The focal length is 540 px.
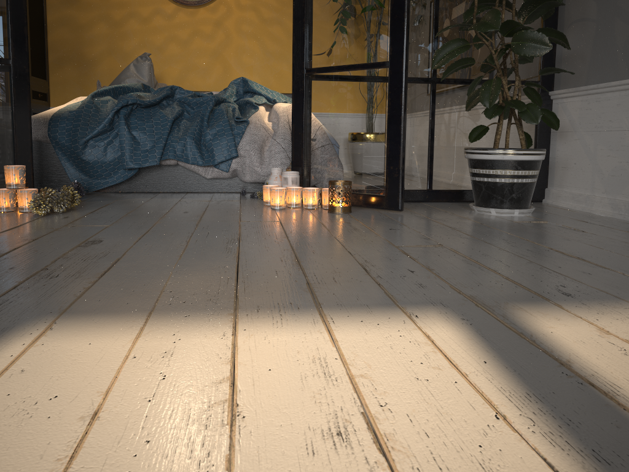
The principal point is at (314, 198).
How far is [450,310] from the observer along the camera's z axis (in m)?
1.04

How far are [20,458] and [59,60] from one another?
5.21 m

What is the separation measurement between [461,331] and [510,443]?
1.15ft

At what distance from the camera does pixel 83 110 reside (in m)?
3.08

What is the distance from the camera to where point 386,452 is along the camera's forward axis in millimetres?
563

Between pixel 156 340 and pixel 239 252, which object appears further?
pixel 239 252

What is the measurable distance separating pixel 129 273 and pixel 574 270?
1104 millimetres

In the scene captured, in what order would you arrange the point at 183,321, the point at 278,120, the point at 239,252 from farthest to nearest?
1. the point at 278,120
2. the point at 239,252
3. the point at 183,321

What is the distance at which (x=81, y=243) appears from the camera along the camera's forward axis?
64.9 inches

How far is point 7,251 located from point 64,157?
5.53 ft

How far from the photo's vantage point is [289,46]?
17.4 feet

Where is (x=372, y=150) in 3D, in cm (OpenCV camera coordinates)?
(27, -22, 250)

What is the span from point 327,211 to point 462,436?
1.90 metres

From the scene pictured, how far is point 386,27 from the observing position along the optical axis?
241 cm

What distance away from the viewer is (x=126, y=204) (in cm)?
263

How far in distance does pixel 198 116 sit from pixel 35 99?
2.32m

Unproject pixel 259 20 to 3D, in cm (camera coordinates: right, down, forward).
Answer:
(-53, -172, 525)

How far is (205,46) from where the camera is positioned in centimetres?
521

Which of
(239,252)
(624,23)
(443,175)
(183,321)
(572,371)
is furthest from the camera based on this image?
(443,175)

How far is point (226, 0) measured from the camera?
5197 millimetres

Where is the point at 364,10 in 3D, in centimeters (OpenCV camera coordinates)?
(23, -85, 247)

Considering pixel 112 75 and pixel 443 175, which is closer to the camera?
pixel 443 175

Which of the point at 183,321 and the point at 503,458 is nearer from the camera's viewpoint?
the point at 503,458
